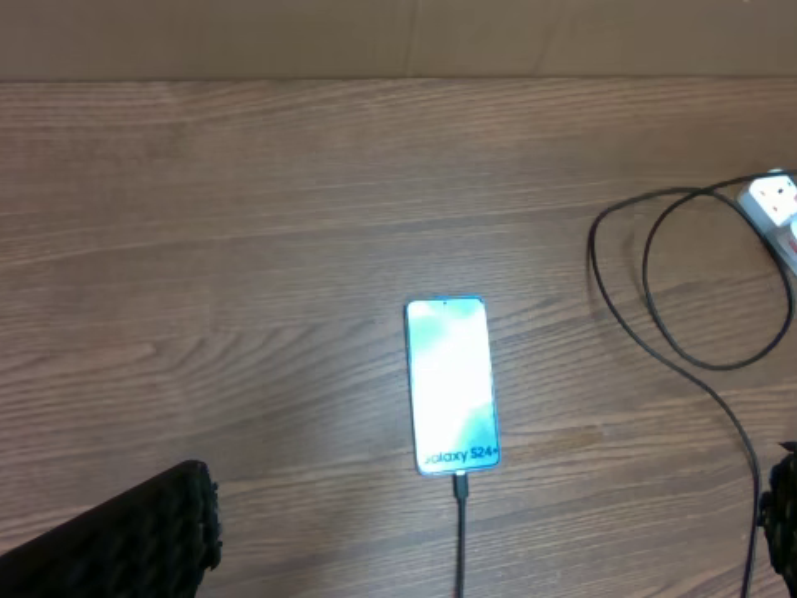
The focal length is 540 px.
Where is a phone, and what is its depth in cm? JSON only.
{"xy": [447, 329], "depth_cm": 50.7}
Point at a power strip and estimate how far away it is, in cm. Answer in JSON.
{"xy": [794, 225], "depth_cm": 57.3}
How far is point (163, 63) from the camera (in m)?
0.498
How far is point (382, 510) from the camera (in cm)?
46.4
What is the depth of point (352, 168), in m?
0.535
